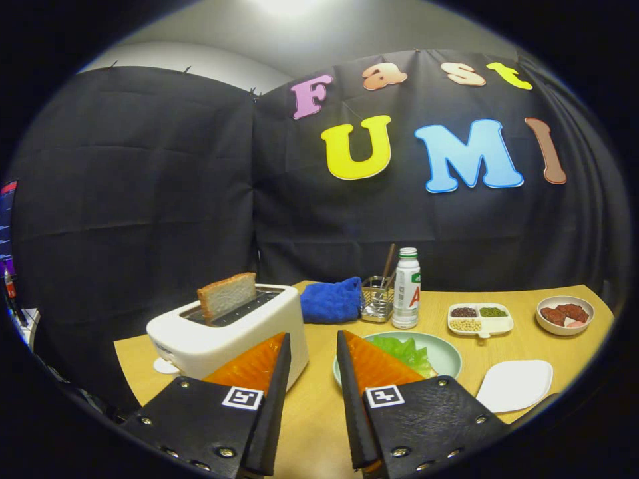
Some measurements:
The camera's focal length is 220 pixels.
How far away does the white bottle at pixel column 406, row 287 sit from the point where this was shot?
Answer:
Somewhere near 42.4 cm.
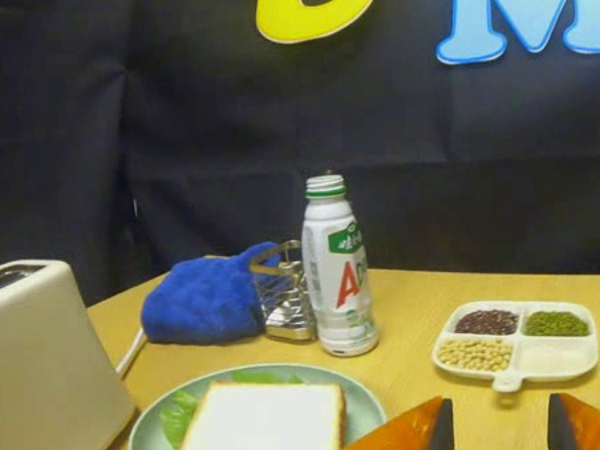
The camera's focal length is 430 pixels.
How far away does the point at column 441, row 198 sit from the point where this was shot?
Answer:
Somewhere near 67.6 cm.
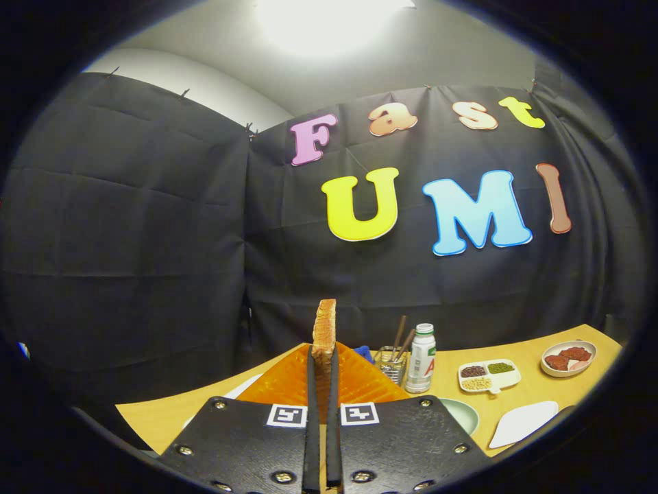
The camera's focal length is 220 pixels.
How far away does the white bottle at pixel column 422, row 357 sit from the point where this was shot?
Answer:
Somewhere near 38.2 cm.
